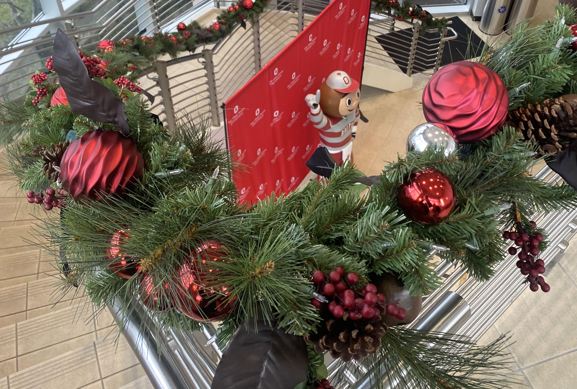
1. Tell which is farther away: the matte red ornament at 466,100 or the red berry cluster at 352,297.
the matte red ornament
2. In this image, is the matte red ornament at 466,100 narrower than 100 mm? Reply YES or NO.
NO
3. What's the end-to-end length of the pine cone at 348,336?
approx. 104 mm
